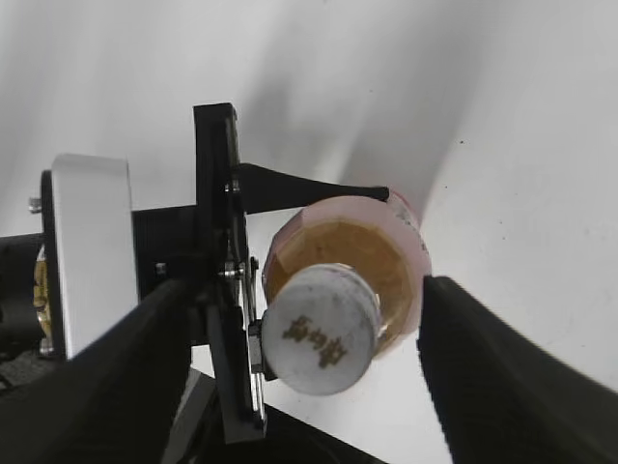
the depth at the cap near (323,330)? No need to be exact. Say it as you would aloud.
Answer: five inches
